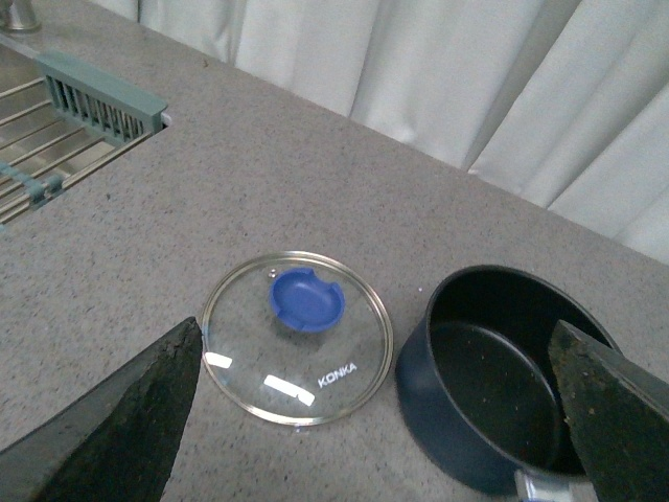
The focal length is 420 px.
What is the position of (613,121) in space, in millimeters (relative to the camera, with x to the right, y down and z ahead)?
(337, -164, 499)

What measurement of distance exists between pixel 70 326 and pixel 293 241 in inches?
8.44

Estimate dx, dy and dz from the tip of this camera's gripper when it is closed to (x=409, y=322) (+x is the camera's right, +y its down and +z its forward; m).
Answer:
(0.063, 0.045, 0.307)

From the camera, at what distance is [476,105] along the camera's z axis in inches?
21.19

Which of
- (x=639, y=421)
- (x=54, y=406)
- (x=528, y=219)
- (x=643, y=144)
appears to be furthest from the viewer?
(x=528, y=219)

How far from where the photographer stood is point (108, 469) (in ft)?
0.21

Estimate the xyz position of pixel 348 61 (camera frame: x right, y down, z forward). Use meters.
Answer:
(0.020, -0.272, 0.576)

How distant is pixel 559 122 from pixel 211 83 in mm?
479

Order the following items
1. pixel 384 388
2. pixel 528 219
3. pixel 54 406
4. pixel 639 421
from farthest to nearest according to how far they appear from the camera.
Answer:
1. pixel 528 219
2. pixel 384 388
3. pixel 54 406
4. pixel 639 421

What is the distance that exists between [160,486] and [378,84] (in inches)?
23.37

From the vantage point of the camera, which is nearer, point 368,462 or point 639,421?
point 639,421

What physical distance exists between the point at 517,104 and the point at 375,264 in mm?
270

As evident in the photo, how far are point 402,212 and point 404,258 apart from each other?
7.7 centimetres

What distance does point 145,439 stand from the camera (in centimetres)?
7.6

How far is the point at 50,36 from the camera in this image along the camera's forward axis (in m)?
0.60

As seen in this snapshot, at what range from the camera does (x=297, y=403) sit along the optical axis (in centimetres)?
32.8

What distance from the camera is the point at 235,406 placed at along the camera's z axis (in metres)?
0.32

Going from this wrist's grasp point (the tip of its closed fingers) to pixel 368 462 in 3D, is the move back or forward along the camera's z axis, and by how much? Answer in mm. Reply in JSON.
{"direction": "forward", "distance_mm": 211}

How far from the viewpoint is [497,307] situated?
386mm

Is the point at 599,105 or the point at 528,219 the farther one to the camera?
the point at 528,219

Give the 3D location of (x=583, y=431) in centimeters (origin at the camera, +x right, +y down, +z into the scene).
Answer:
(5.3, 3.7, 8.7)

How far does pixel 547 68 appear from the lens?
466 millimetres

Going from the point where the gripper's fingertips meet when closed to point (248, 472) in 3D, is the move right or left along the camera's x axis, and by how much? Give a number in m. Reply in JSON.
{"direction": "left", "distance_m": 0.070}

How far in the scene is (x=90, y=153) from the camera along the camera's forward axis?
560 mm

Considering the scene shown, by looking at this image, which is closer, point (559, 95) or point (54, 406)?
point (54, 406)

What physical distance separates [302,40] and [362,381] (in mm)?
476

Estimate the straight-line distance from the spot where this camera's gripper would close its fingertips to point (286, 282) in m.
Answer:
0.24
